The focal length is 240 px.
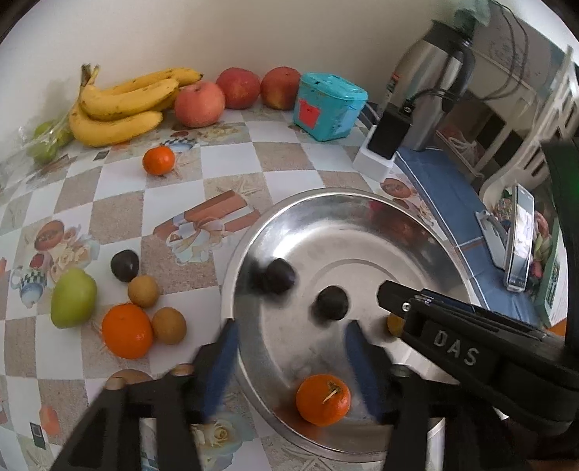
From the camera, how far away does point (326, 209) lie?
0.227 metres

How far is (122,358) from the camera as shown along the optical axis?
135mm

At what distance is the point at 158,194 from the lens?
0.741ft

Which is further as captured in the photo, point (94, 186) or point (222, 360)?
point (94, 186)

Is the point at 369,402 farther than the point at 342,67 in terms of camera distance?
No

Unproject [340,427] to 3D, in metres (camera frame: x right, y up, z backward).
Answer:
(0.038, -0.138, -0.132)

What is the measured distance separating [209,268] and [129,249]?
0.082 m

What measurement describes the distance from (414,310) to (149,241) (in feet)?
0.696

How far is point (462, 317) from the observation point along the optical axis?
62 mm

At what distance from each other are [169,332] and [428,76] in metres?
0.504

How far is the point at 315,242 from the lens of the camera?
0.739 feet

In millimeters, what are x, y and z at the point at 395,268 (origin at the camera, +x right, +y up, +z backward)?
(109, -32, -230)

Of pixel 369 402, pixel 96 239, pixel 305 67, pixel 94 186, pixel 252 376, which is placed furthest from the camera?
pixel 305 67

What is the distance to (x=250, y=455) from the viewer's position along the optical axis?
0.115 metres

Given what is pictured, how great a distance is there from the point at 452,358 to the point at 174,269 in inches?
7.79

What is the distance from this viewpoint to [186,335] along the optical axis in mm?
158

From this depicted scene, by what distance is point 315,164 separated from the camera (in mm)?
298

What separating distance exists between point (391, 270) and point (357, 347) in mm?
156

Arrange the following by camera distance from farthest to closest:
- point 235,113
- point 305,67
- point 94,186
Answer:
point 305,67 > point 235,113 > point 94,186

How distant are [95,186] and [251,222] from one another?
0.202 meters

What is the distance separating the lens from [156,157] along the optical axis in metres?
0.217

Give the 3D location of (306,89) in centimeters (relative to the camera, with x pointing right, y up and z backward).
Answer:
(2.3, 20.3, -28.9)
